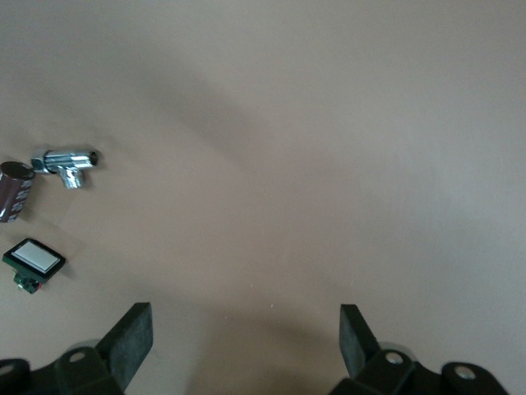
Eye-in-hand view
To point right at the dark cylinder, I need to shift 9.6 inches to the left and 2.3 inches up.
To point right at the chrome fitting, I need to shift 7.1 inches to the left and 3.5 inches up.
The distance from the fingertips to the small white-faced switch is 12.1 inches.
The forward offset of the dark cylinder from the gripper's fingertips along the tool axis is 6.4 inches.
In the gripper's forward direction, the gap from the tips to the chrome fitting measures 6.0 inches.
